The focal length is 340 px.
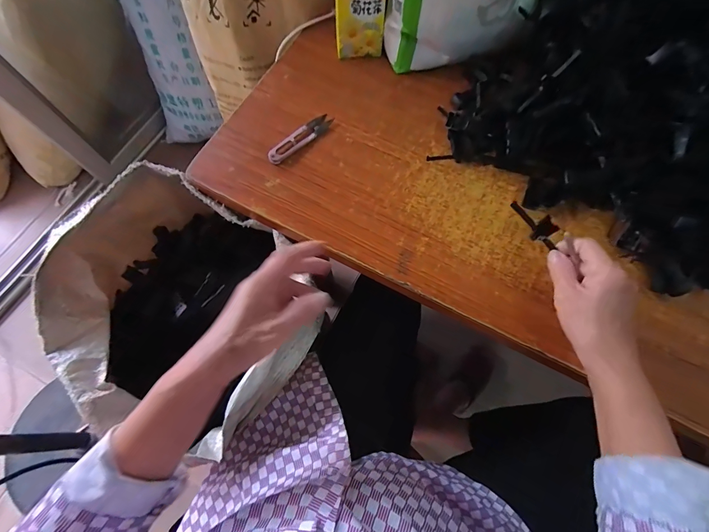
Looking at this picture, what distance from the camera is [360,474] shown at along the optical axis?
0.339m

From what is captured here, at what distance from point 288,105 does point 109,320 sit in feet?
1.229

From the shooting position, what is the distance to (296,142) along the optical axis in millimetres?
456

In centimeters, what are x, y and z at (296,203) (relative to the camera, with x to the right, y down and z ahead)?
(-7.4, -7.9, 43.7)

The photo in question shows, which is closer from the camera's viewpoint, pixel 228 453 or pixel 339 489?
pixel 339 489

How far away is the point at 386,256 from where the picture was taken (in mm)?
409

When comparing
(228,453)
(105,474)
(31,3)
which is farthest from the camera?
(31,3)

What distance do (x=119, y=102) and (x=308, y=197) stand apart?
3.135ft

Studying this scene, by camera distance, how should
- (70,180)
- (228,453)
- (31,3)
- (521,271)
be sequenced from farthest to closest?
(70,180) → (31,3) → (228,453) → (521,271)

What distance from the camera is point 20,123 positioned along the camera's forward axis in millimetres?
942

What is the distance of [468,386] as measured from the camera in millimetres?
877

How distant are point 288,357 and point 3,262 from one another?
1136 millimetres

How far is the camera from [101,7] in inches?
34.69

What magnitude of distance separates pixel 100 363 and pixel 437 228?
43.5 centimetres

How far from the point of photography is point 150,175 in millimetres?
470

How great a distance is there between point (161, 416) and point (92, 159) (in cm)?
111.0

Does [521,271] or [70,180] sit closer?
[521,271]

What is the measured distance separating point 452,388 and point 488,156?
622 millimetres

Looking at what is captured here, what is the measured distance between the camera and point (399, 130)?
1.548 feet

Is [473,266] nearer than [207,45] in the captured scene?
Yes

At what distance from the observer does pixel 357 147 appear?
46.0cm

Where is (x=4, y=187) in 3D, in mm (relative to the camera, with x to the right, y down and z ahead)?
(-1076, -242, 1058)

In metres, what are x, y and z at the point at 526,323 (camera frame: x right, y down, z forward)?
(0.191, 0.064, 0.382)
